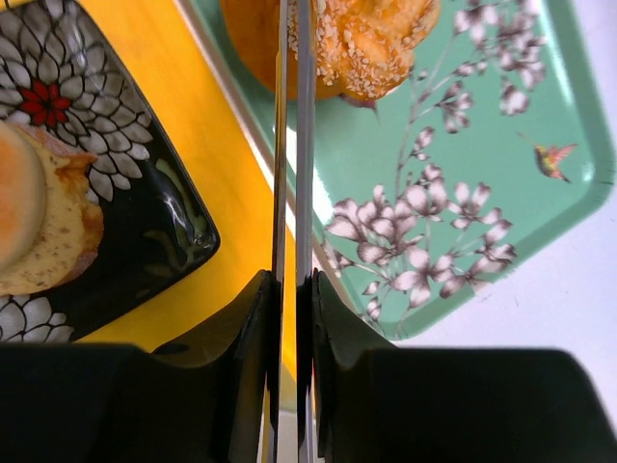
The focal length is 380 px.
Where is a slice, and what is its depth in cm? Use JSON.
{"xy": [22, 174], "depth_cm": 20.6}
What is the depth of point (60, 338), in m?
0.25
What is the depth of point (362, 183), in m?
0.32
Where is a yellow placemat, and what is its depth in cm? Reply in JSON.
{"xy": [147, 31], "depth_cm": 25.6}
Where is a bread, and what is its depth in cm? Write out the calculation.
Pixel: (63, 250)
Endpoints: (51, 286), (53, 137)
Apparent size = √((53 − 51)² + (286 − 137)²) = 149 px
True size ≈ 9.6 cm
Distance from the camera = focal length × true size / apparent size = 380 × 9.6 / 149 = 24.5 cm
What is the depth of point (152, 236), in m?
0.27
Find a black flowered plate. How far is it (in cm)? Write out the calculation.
Pixel: (65, 82)
Endpoints: (109, 46), (109, 321)
Apparent size = 321 − 46 = 275 px
True size ≈ 18.0 cm
Distance from the camera = focal length × true size / apparent size = 380 × 18.0 / 275 = 24.9 cm
